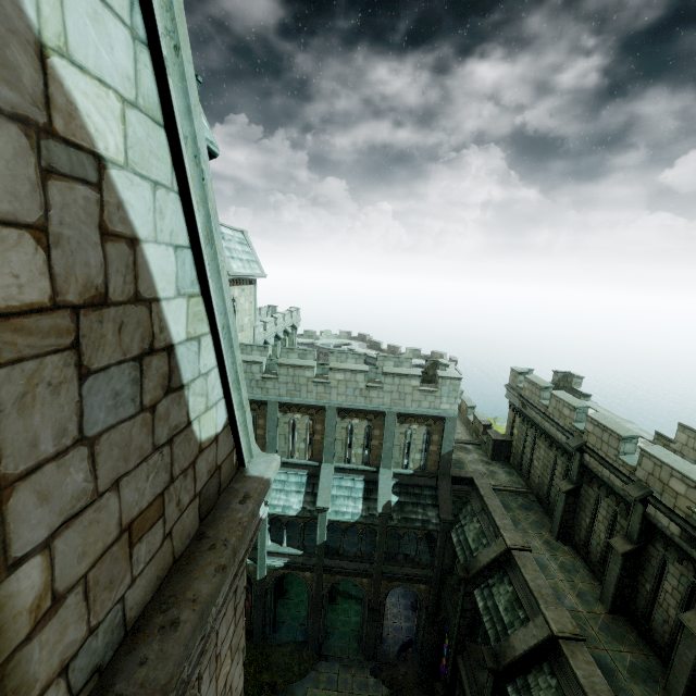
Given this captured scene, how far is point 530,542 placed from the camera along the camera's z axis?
50.8 feet

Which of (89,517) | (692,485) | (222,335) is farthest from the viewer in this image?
(692,485)

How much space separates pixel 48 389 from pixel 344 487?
19380mm

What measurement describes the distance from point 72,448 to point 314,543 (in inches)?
890

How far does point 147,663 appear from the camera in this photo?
6.43ft

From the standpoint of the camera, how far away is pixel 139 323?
6.48ft

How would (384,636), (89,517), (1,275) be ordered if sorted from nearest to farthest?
(1,275) < (89,517) < (384,636)

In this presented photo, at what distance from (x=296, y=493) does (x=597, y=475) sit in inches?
556

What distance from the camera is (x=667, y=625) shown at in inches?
420

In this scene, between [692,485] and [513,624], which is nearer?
[692,485]

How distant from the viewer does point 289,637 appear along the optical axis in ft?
67.7

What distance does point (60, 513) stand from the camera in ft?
5.07

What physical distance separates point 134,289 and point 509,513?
19.9 m

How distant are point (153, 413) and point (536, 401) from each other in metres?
20.6

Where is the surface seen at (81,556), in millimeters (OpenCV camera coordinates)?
(-1286, 1003, 1677)

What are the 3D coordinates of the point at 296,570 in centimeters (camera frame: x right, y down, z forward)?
(-285, 1228, 1922)

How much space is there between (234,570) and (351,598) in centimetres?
2492

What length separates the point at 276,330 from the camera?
31.4 metres

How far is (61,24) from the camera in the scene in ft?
4.49

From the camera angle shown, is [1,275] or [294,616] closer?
[1,275]

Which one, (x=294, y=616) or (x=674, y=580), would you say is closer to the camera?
(x=674, y=580)

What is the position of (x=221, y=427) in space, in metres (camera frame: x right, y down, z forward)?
(-1.20, 0.76, 3.29)

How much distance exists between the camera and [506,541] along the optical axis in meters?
14.2
